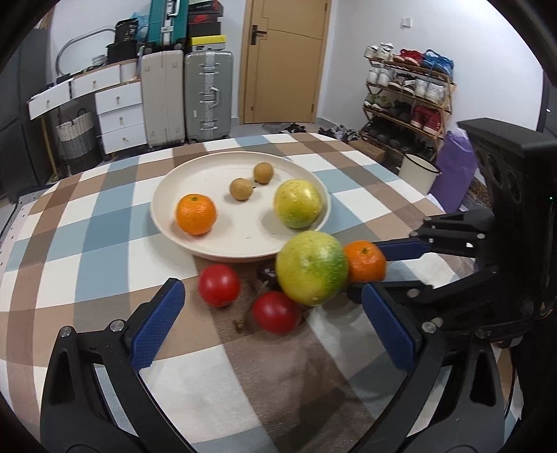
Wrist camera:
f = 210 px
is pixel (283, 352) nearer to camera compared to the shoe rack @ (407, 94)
Yes.
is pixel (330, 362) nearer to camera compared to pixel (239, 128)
Yes.
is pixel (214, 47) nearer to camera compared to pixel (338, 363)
No.
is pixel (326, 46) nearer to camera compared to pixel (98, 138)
No.
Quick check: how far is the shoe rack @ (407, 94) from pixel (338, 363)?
1.89 m.
